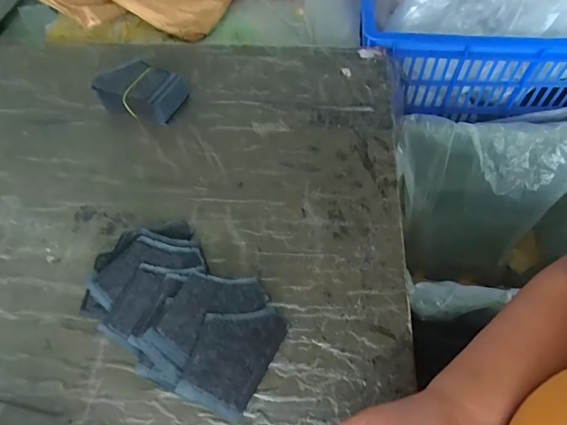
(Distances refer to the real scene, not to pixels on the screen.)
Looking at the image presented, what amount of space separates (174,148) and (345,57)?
30.2 cm

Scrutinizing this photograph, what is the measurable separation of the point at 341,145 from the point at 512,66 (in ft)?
1.156

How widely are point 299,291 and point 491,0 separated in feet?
1.780

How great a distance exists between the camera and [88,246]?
47.4 cm

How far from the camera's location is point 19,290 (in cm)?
44.6

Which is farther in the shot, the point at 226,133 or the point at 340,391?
the point at 226,133

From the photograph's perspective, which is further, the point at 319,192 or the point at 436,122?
the point at 436,122

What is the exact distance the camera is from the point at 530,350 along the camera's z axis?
0.304 m

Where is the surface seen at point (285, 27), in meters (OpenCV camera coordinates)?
(0.004, -0.344, 0.756)

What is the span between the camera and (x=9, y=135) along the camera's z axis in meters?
0.575

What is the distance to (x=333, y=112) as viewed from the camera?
1.859 ft

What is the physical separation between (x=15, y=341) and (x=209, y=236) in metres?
0.220

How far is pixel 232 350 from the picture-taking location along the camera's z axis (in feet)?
1.271

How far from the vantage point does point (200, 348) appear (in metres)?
0.385

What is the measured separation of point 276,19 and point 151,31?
0.227 meters

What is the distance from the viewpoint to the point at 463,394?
0.284 m

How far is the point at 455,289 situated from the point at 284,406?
0.274 meters

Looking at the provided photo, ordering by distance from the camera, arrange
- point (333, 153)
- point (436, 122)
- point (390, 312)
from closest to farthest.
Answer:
point (390, 312), point (333, 153), point (436, 122)

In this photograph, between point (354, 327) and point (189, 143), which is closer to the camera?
point (354, 327)

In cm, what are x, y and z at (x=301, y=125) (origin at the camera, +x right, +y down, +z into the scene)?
(2.4, -11.9, 55.9)

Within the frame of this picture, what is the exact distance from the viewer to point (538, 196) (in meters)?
0.693

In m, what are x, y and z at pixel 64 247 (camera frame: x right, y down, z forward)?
(-0.254, 0.041, 0.474)

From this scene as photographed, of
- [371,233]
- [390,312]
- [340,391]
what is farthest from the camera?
[371,233]
